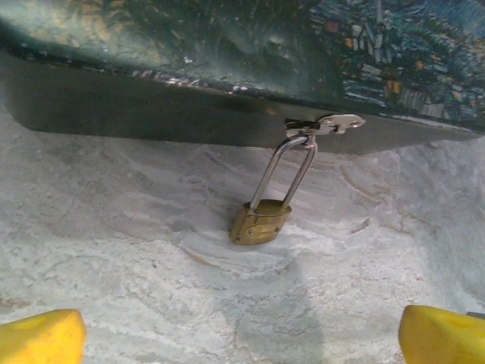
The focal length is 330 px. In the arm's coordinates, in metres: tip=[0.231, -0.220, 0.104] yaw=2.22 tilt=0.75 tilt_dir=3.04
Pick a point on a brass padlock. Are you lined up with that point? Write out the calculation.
Brass padlock: at (260, 223)
Going straight down, the gripper lands at: (145, 282)
Offset right in the image ≈ 0.057 m
Offset up in the image ≈ 0.030 m
Image right, in the arm's axes = (cos(yaw), sin(yaw)) = (cos(2.22), sin(2.22)) = (-0.605, 0.797)
Image up, in the arm's axes = (-sin(yaw), cos(yaw)) = (-0.797, -0.605)
Move = offset right * image right + offset up * image up = 0.057 * (-0.605, 0.797) + 0.030 * (-0.797, -0.605) = (-0.058, 0.027) m
Goal = tip + move = (0.231, -0.220) + (-0.058, 0.027) = (0.173, -0.193) m
Length of the move = sqrt((-0.058)^2 + 0.027^2) = 0.064 m
Lined up (within 0.02 m)? 0.064 >= 0.02, so no
